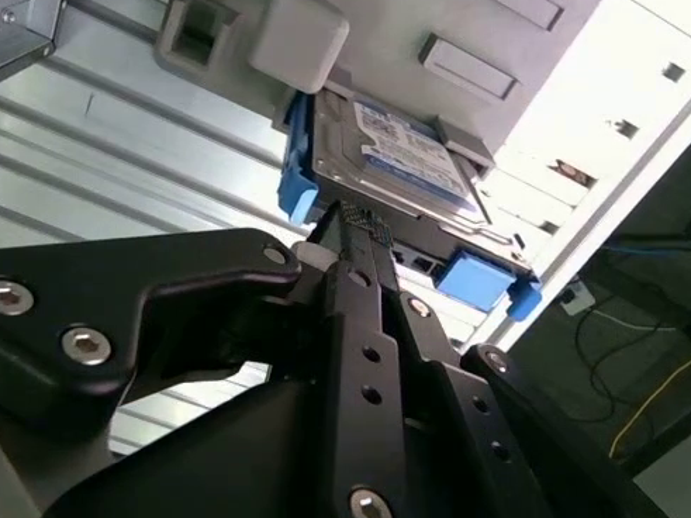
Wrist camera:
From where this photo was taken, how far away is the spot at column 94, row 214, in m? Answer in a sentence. Looking through the camera, the spot at column 94, row 214 is about 0.387 m away.
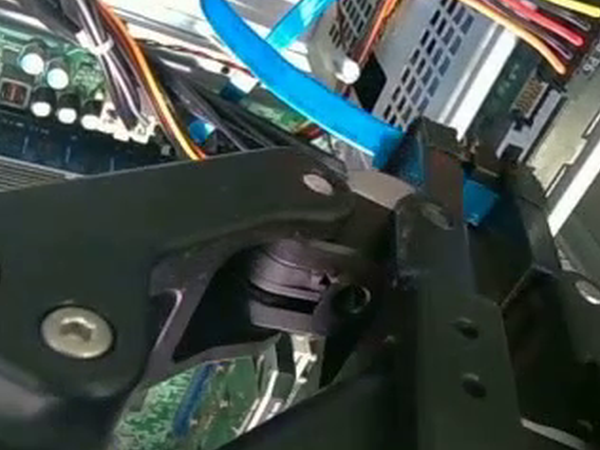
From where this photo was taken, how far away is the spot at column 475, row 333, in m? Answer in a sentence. Looking through the camera, the spot at column 475, row 333 is about 0.088 m away.
